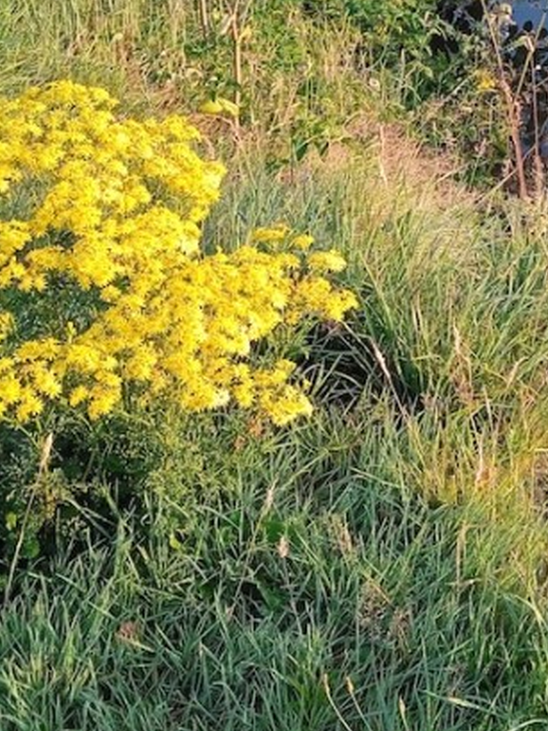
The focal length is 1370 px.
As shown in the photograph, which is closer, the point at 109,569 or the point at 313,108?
the point at 109,569

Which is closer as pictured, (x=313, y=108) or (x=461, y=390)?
(x=461, y=390)

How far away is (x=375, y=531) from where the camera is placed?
2.53 meters

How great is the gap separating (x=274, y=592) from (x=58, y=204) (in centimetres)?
78

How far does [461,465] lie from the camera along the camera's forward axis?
2649 mm

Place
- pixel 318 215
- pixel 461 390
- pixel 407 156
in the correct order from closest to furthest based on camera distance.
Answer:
1. pixel 461 390
2. pixel 318 215
3. pixel 407 156

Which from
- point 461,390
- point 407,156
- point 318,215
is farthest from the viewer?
point 407,156

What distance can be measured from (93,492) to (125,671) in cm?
39

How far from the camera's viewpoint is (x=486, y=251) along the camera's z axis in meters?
3.46

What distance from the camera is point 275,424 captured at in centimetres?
272

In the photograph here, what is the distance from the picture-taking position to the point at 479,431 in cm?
282

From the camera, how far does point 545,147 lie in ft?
18.9

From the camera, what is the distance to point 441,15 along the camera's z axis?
256 inches

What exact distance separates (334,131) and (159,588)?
2089 millimetres

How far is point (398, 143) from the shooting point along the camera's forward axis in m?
4.48

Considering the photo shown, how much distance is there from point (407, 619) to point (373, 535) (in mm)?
202

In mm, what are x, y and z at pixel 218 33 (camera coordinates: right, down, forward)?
(-185, -1104, 4515)

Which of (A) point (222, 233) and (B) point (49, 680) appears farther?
(A) point (222, 233)

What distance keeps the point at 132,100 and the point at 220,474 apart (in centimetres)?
199

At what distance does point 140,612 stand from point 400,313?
1.01 metres

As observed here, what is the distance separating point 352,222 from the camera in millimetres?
3407

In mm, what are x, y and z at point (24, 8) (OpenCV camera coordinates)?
(-841, -1207, 4639)

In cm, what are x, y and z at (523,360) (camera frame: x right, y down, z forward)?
(55, -1, 299)
